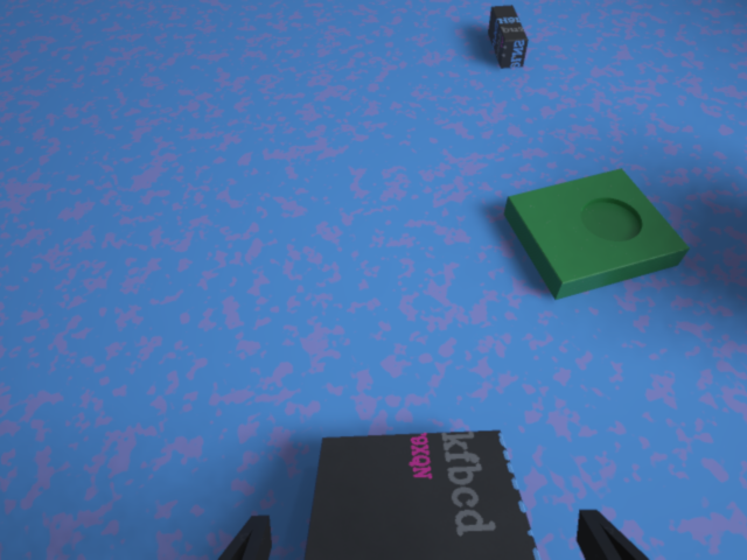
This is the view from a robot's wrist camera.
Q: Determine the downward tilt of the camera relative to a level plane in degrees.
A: 54
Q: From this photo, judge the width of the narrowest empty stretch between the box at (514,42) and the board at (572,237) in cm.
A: 14.2
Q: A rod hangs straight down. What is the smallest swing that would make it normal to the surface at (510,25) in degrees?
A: 0
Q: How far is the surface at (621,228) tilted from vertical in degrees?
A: 90
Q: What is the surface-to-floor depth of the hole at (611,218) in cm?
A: 0.4
